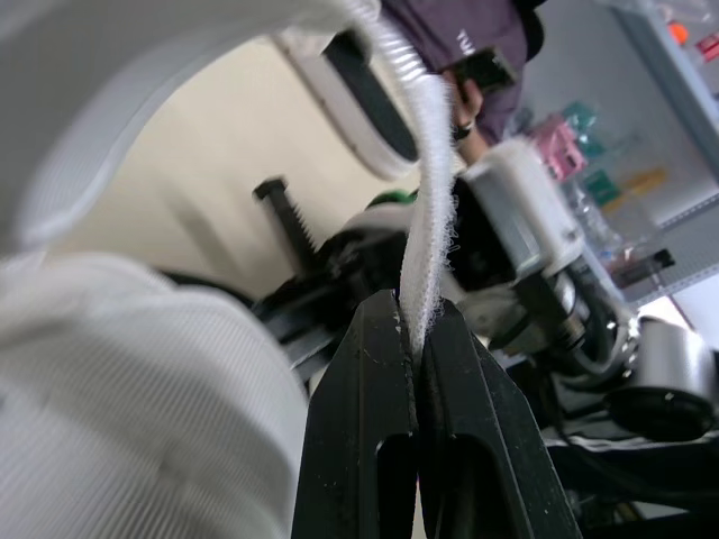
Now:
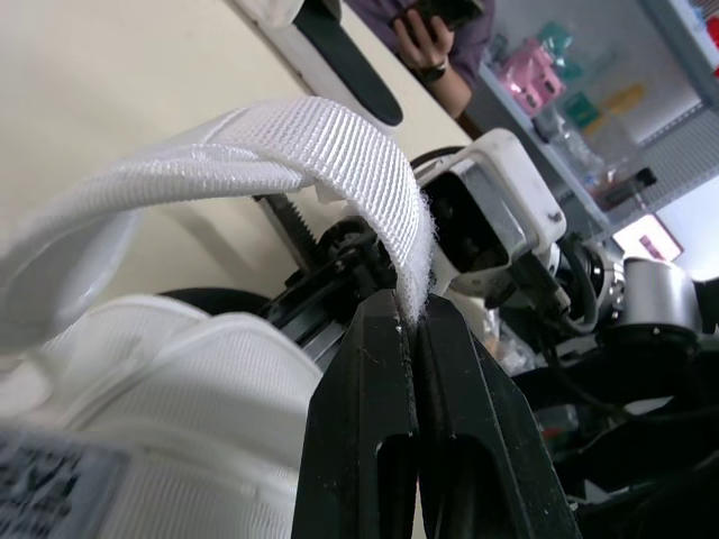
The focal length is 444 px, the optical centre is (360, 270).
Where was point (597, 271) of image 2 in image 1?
[610, 325]
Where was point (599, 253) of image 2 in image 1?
[614, 306]
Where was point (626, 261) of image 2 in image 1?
[642, 318]
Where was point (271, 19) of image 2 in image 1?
[302, 47]
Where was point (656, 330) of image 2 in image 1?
[669, 396]
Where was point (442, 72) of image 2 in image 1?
[467, 132]
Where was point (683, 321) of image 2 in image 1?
[699, 390]
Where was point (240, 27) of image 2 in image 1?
[273, 54]
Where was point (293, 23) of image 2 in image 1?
[323, 54]
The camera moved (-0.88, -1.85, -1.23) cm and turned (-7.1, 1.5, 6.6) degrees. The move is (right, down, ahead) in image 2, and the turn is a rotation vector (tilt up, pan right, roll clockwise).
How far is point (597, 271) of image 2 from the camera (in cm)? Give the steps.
Same point in image 1: (610, 325)
Lens distortion: small
Without the rotation = (610, 325) rotated by (7.1, -1.5, -6.6) degrees = (595, 242)
Shift in y = 242 - 271 = -29 px
Pixels from centre = 242 - 270 = -28 px
Depth = (focal length · move down - pixels from centre · move ahead) / shift = (444 · (-1.85) - (-28) · (-1.23)) / (-29) = (-821.4 - 34.44) / (-29) = -855.84 / (-29) = 29.5 cm
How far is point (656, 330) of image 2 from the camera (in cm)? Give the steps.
Same point in image 1: (669, 396)
Lens distortion: small
Without the rotation = (669, 396) rotated by (7.1, -1.5, -6.6) degrees = (654, 303)
Shift in y = 303 - 330 = -27 px
Pixels from centre = 303 - 270 = 33 px
Depth = (focal length · move down - pixels from centre · move ahead) / shift = (444 · (-1.85) - 33 · (-1.23)) / (-27) = (-821.4 - (-40.59)) / (-27) = -780.81 / (-27) = 28.9 cm
